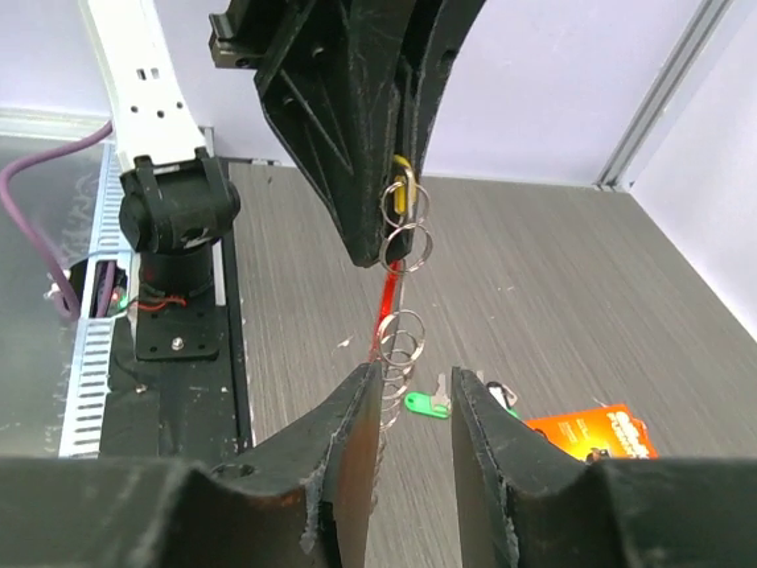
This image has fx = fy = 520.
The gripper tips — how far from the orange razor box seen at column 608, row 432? 42.4 centimetres
